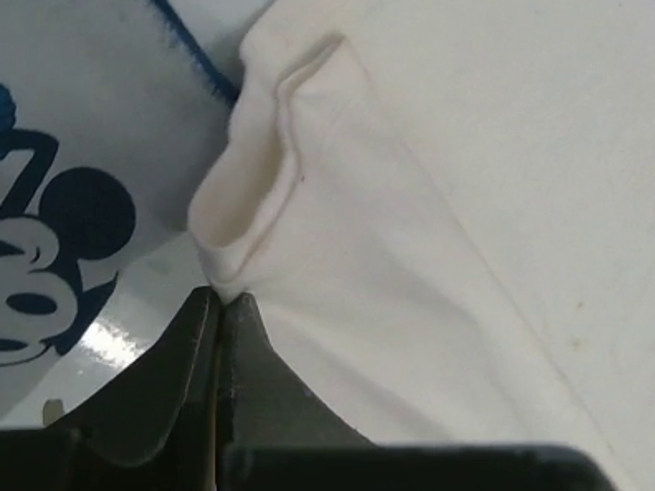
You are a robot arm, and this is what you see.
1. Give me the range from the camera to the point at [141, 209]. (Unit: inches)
roughly 7.2 inches
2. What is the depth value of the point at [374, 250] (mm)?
roughly 243 millimeters
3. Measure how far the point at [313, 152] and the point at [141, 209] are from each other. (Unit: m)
roughly 0.063 meters
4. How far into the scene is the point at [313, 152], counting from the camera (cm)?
roughly 21.7 centimeters
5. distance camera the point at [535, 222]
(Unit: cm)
roughly 28.6 centimeters
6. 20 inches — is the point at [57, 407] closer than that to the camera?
yes
